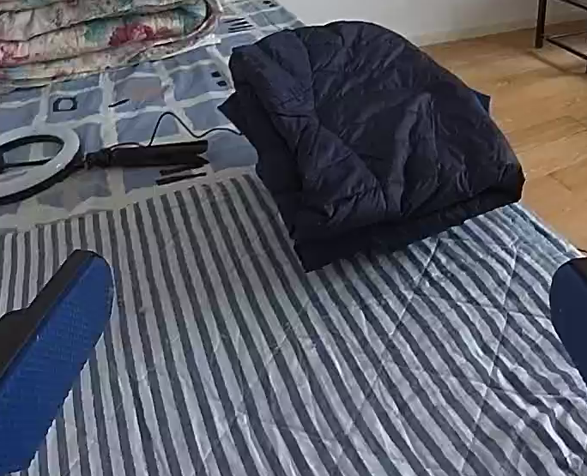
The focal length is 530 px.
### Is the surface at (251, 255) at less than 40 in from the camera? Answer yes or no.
yes

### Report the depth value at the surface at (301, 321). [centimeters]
58.9 cm

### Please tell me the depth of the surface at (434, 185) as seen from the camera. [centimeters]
62.0 cm

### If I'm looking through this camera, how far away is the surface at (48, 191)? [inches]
32.3 in

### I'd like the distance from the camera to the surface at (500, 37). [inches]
87.7 in

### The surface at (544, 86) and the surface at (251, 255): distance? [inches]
62.7 in

